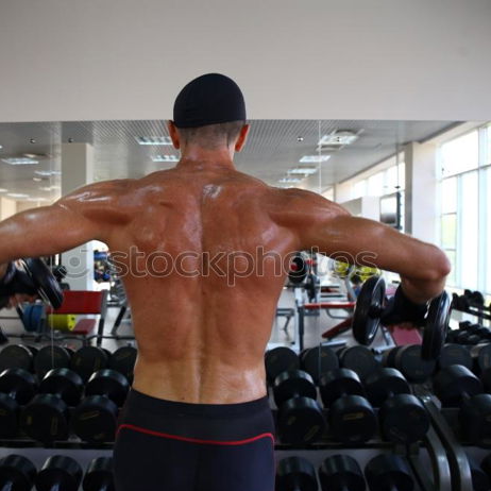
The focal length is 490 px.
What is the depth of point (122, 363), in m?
2.652
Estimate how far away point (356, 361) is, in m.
2.705
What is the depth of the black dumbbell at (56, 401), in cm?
212.7
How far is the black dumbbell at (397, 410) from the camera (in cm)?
205.5
